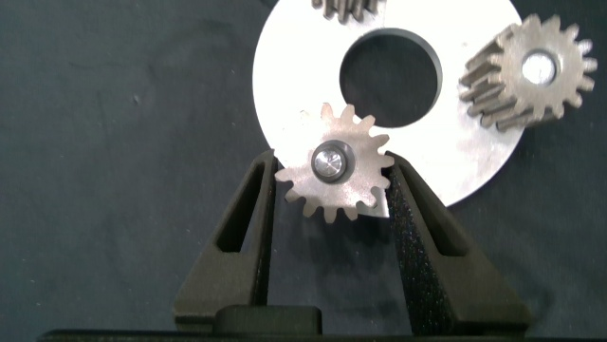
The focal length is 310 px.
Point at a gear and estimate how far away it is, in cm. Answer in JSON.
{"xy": [525, 76], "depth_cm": 12.8}
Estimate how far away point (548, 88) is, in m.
0.12
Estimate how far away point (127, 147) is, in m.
0.17
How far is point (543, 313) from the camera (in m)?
0.16
